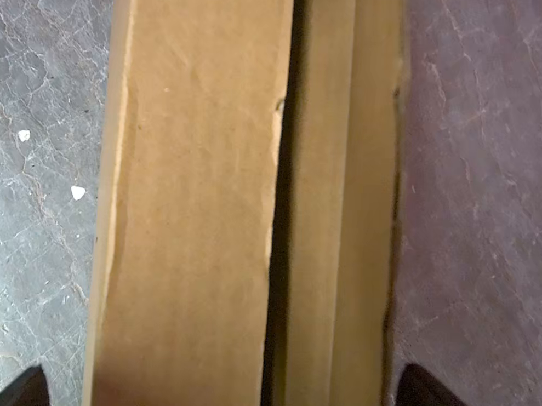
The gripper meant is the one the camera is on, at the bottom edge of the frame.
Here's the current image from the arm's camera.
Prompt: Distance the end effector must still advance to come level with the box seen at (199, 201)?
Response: Looks like 3.2 centimetres.

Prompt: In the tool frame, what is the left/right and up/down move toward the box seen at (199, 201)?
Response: You'd move 0.6 centimetres to the left and 3.4 centimetres up.

